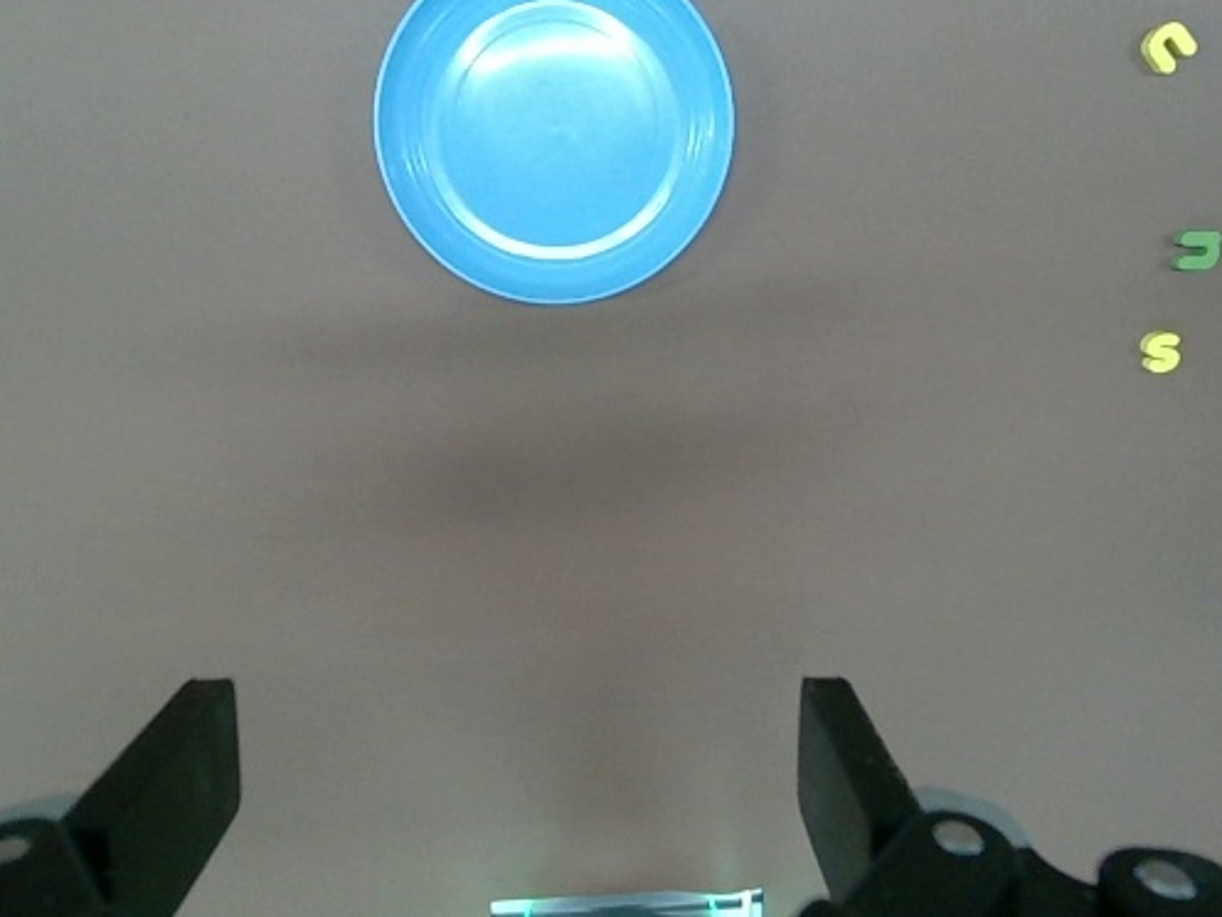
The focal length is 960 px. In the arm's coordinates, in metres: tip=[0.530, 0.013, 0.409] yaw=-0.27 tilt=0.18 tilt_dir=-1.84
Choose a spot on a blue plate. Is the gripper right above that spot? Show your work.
Blue plate: at (555, 119)
Spot straight below the gripper: (563, 262)
Gap right in the picture: about -0.002 m
Gap up in the picture: about 0.080 m
Picture right, in the arm's axes = (cos(yaw), sin(yaw)) = (cos(-0.27), sin(-0.27)) = (0.964, -0.267)
Picture up, in the arm's axes = (-sin(yaw), cos(yaw)) = (0.267, 0.964)
Move = gap right * picture right + gap up * picture up = -0.002 * (0.964, -0.267) + 0.080 * (0.267, 0.964) = (0.019, 0.078) m
Target = tip + move = (0.530, 0.013) + (0.019, 0.078) = (0.549, 0.091) m
Distance to move = sqrt(0.019^2 + 0.078^2) = 0.080 m
Lined up (within 0.02 m)? 0.080 >= 0.02, so no
